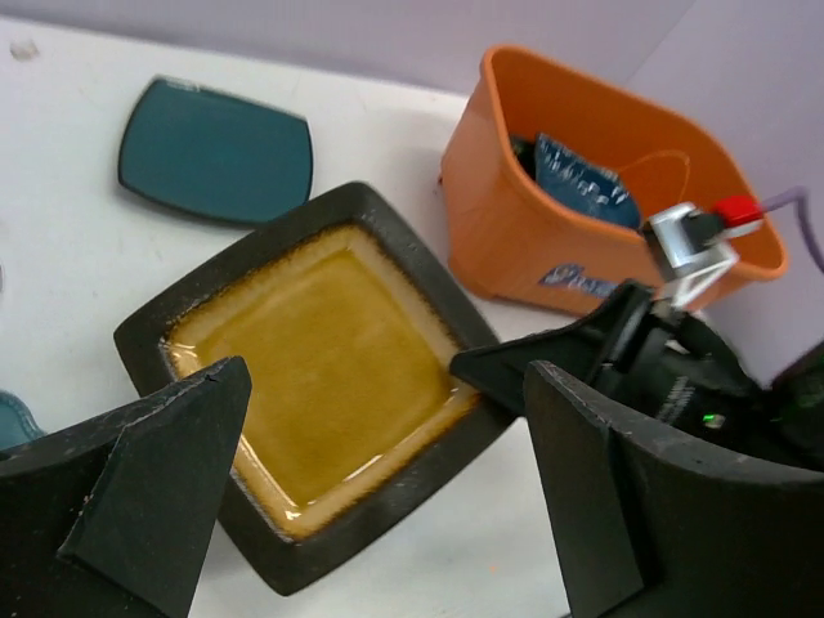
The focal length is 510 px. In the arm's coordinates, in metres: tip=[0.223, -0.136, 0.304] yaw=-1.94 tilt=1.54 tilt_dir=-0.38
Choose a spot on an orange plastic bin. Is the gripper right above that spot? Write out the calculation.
Orange plastic bin: at (522, 247)
Spot straight below the gripper: (262, 524)
Gap right in the image ≈ 0.200 m
Gap up in the image ≈ 0.276 m
Image right, in the arm's axes = (cos(yaw), sin(yaw)) = (cos(-1.94), sin(-1.94)) = (-0.361, -0.933)
Image up, in the arm's axes = (-sin(yaw), cos(yaw)) = (0.933, -0.361)
Move = gap right × image right + gap up × image up = 0.200 × (-0.361, -0.933) + 0.276 × (0.933, -0.361) = (0.185, -0.286) m
Goal = tip + move = (0.223, -0.136) + (0.185, -0.286) = (0.408, -0.422) m
Distance to move = √(0.185² + (-0.286)²) = 0.341 m
Lined up (within 0.02 m)? 0.341 ≥ 0.02, so no
